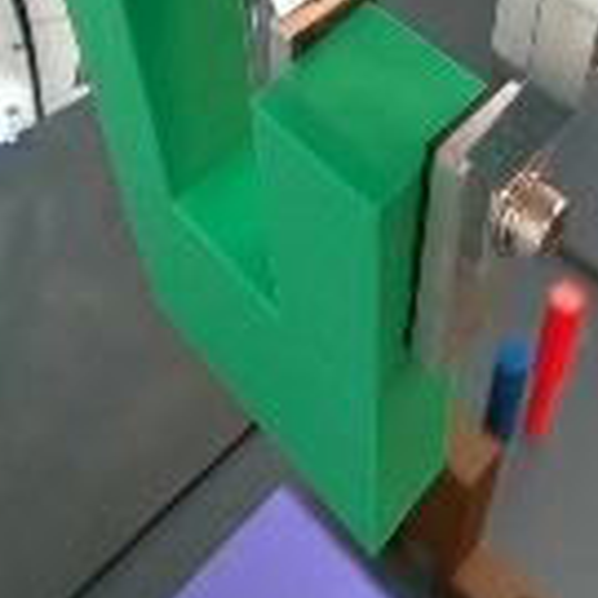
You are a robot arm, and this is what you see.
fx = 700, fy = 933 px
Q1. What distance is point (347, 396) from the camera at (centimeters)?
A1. 15.4

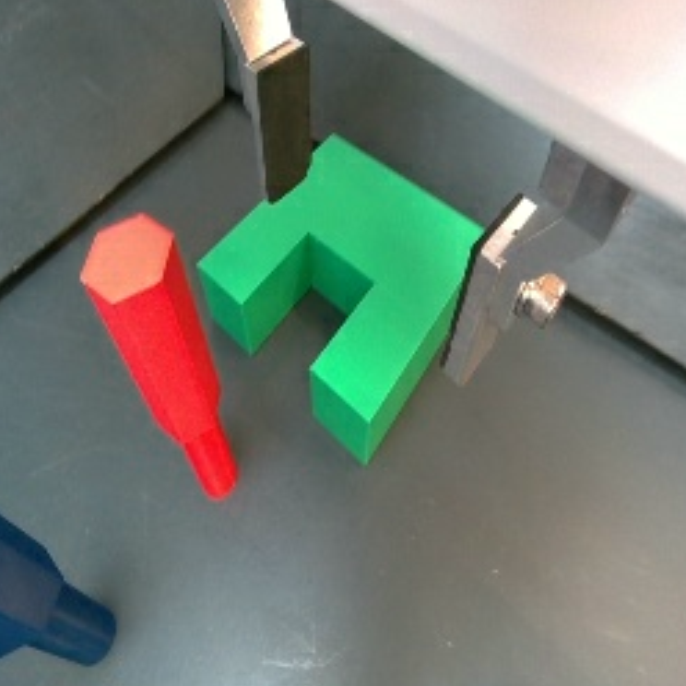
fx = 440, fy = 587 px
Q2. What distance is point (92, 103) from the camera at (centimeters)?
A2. 25.0

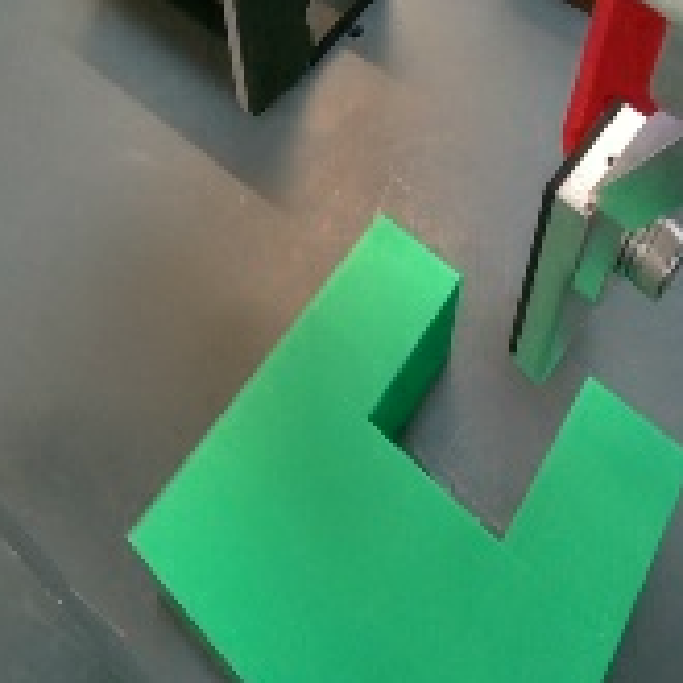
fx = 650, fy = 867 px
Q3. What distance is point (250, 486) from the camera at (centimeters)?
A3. 16.0

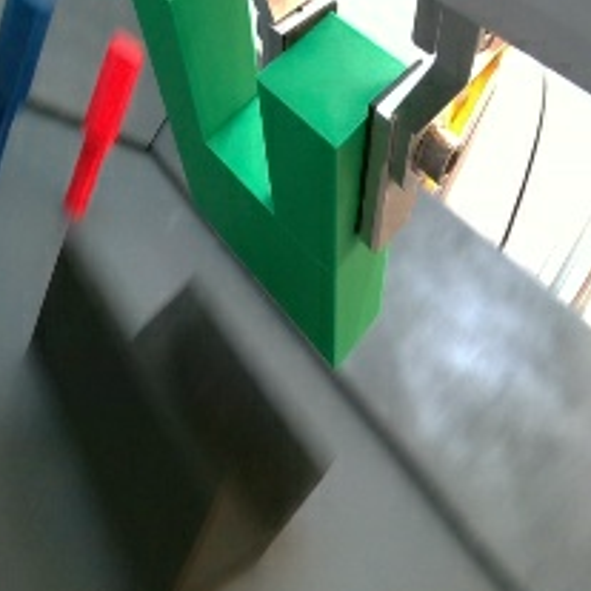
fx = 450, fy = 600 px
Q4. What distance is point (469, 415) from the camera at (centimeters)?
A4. 36.2

